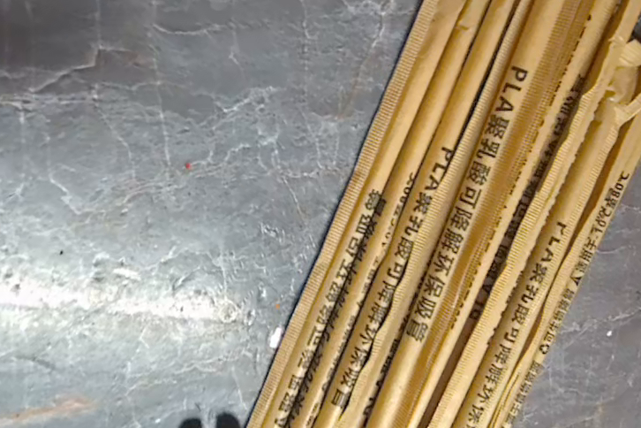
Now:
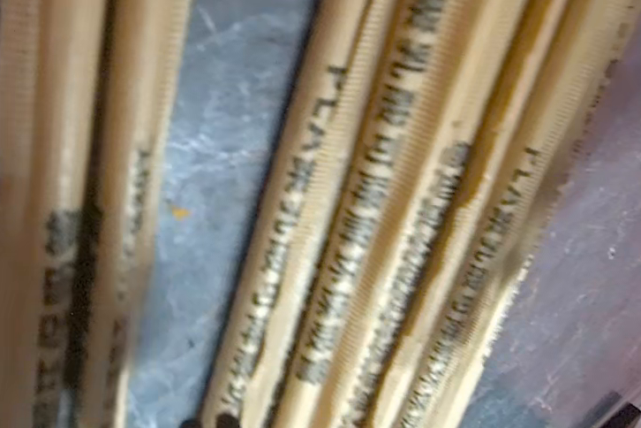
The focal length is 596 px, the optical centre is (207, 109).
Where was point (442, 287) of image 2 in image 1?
[496, 313]
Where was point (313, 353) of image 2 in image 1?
[419, 317]
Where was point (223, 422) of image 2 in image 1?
on the gripper
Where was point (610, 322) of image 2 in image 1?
out of view
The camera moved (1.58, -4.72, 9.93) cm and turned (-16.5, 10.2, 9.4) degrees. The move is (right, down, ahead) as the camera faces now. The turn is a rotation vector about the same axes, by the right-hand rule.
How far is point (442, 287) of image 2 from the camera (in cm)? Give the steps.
In image 1: (496, 313)
Lens distortion: small, but non-square pixels can throw off triangulation
Depth ~ 13.9 cm
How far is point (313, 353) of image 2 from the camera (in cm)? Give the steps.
In image 1: (419, 317)
Lens distortion: small, but non-square pixels can throw off triangulation
Depth ~ 11.5 cm
